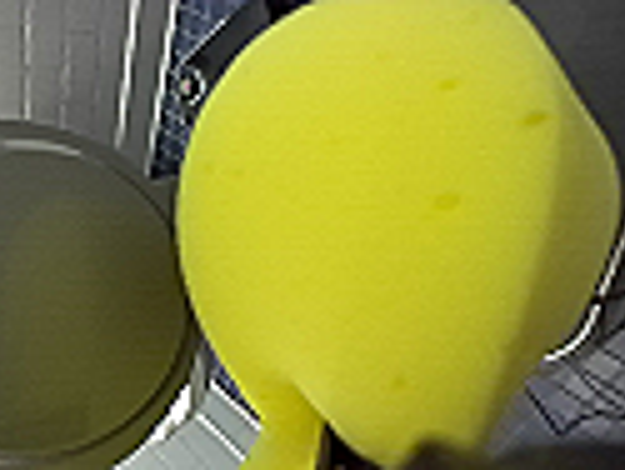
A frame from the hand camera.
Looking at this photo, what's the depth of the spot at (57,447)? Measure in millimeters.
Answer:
135 millimeters, roughly.
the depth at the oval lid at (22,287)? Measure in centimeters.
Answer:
Close to 13 centimeters.
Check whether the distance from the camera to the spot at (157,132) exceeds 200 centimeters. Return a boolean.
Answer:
false
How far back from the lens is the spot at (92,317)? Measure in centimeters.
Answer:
Around 15 centimeters.
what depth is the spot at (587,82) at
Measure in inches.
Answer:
Roughly 16 inches from the viewpoint.
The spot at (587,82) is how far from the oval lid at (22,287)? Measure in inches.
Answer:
My estimate is 18 inches.
